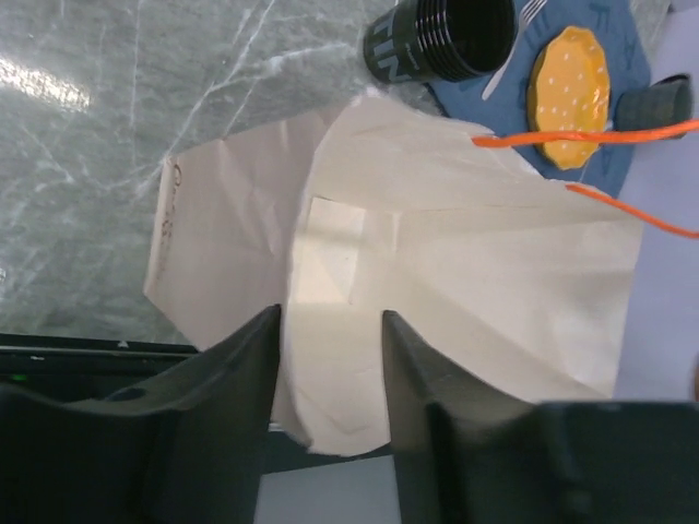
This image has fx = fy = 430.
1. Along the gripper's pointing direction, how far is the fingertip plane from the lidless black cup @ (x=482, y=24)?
About 0.331 m.
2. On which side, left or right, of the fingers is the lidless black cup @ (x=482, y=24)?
Right.
